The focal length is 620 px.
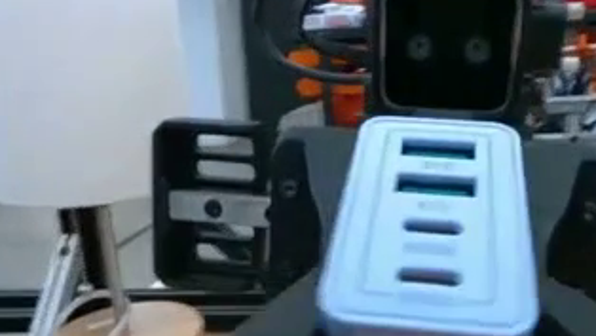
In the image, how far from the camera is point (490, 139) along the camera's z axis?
96 millimetres

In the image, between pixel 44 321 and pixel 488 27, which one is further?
pixel 44 321

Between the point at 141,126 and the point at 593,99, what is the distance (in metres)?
2.012

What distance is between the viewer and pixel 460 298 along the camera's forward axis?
0.075 meters

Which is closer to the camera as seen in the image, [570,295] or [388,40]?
[570,295]

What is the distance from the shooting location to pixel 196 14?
5.307 meters

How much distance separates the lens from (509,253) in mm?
79

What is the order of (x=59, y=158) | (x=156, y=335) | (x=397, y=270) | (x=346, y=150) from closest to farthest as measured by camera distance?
(x=397, y=270), (x=346, y=150), (x=59, y=158), (x=156, y=335)

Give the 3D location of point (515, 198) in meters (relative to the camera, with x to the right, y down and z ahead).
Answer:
(0.032, 0.004, 0.087)

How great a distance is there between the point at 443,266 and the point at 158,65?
1.486 ft

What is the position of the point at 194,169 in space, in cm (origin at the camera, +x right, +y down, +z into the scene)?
(-3.3, 0.1, 20.6)

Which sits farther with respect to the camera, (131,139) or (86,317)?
(86,317)

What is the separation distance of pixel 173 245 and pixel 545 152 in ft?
0.400

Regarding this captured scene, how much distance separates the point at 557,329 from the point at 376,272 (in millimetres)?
26

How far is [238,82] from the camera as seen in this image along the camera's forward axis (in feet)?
17.399

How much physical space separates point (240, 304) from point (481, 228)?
593 millimetres

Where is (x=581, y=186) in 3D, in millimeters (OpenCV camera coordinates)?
(74, 5, 154)

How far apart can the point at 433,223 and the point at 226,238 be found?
129 mm

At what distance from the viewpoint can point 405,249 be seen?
8.1cm

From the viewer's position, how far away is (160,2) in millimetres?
505

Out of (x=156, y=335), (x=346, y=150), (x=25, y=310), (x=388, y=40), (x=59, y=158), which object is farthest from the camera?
(x=25, y=310)

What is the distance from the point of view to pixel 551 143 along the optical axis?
0.524 ft

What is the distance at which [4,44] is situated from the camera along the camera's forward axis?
1.545ft
